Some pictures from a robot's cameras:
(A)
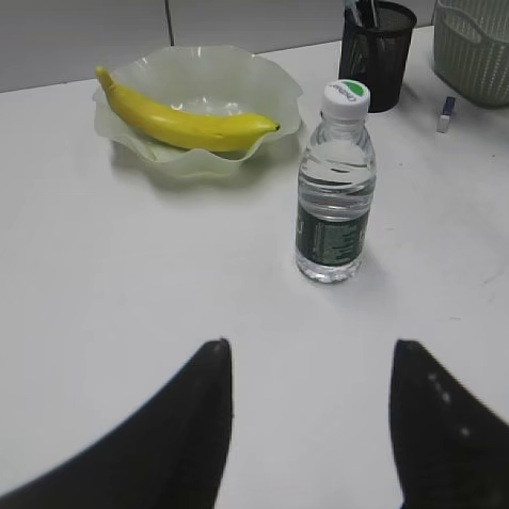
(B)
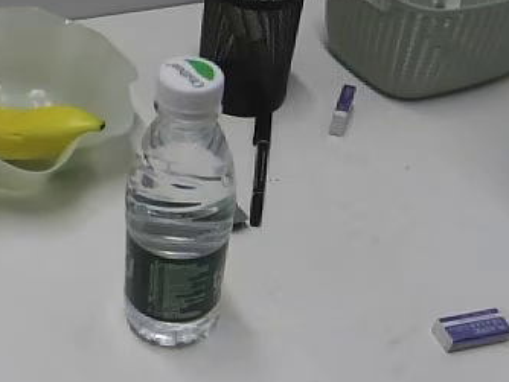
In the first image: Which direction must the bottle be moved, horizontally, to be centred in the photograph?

left

